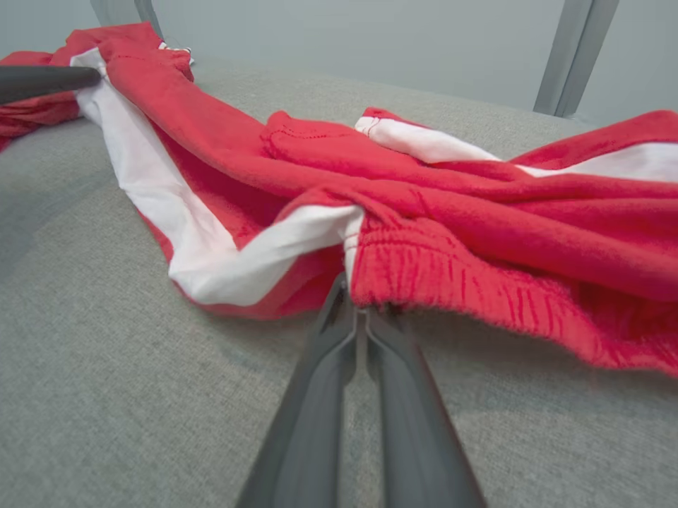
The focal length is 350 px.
The depth of point 261,97 minus the depth of point 173,347 comes out to 18.9 cm.
The 3D distance between point 112,331 and point 22,113 comes to 27.6 cm.
Point 22,113 is at a depth of 30.4 cm.
Seen from the camera, point 378,23 lies further off than point 571,38 by about 12.0 cm.
The distance from the camera to point 112,331 is 16.2 cm.
Measured point to point, point 378,23 and point 173,347 are 64.4 cm apart.
